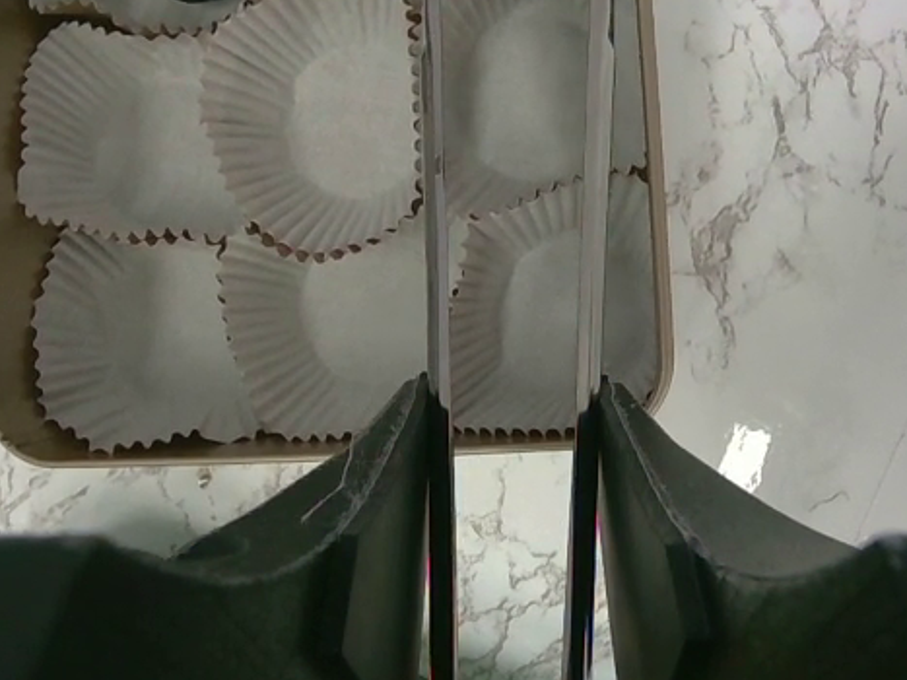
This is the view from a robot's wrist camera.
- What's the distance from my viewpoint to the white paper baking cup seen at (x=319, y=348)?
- 24.3 cm
